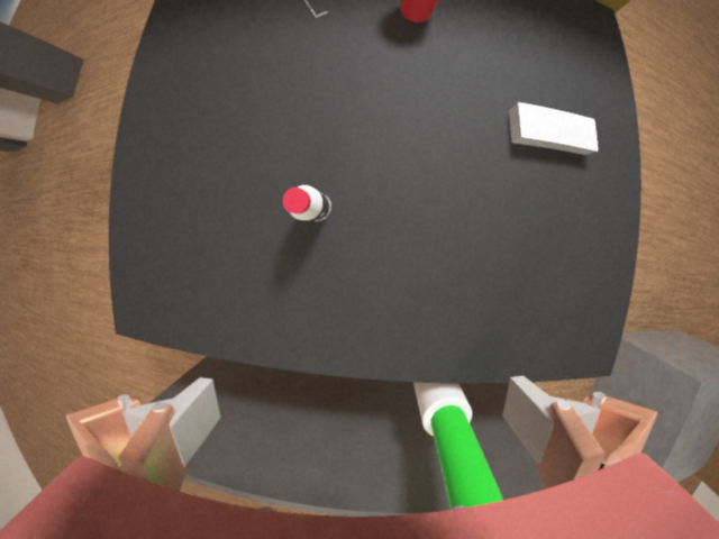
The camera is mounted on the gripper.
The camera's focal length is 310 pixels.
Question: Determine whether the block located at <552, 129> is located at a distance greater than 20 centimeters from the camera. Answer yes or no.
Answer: yes

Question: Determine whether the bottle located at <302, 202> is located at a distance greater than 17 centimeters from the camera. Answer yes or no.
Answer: yes

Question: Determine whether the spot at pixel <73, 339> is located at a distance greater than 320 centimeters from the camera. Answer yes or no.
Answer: no

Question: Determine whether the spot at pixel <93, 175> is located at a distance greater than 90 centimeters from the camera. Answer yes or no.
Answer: yes

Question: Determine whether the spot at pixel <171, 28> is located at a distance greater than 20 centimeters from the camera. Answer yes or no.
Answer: yes

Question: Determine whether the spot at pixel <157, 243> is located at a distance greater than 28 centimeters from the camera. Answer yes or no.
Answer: yes

